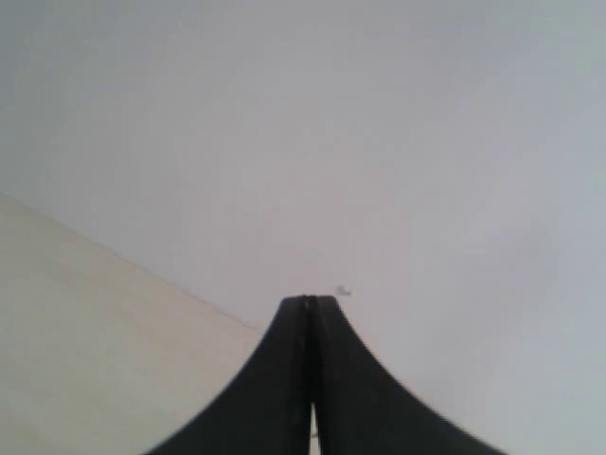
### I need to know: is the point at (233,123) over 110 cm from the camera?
nope

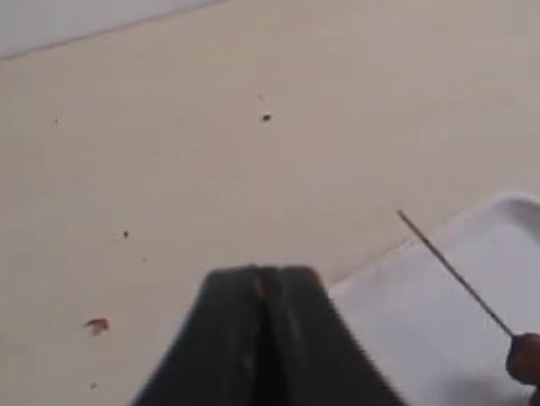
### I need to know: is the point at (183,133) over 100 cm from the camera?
nope

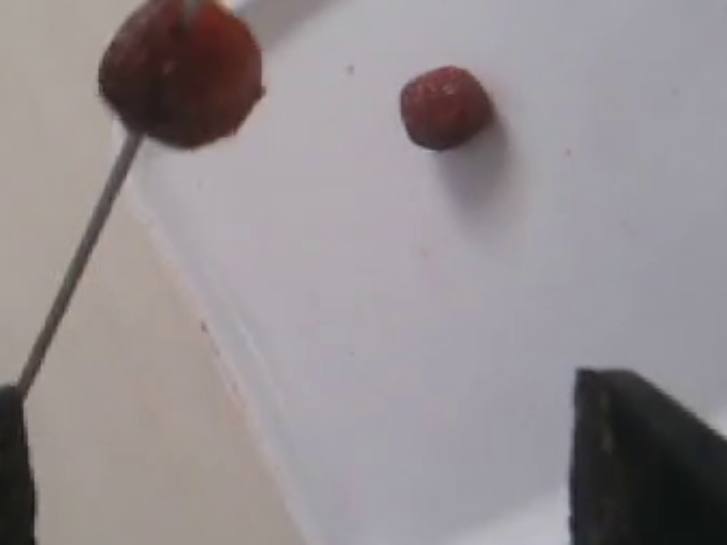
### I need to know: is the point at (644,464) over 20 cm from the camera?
nope

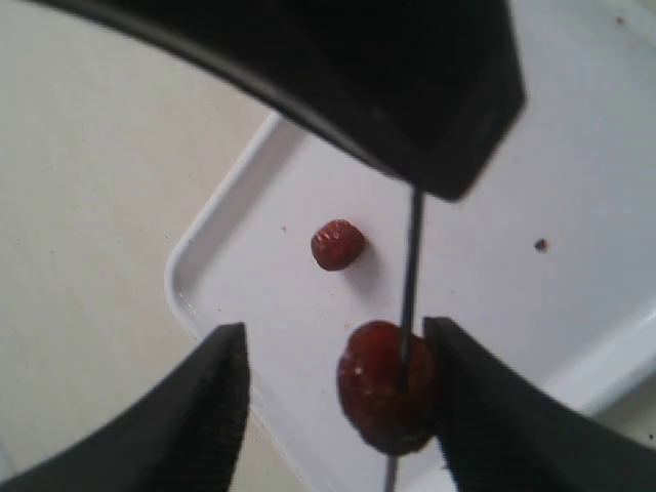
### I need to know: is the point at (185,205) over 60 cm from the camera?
nope

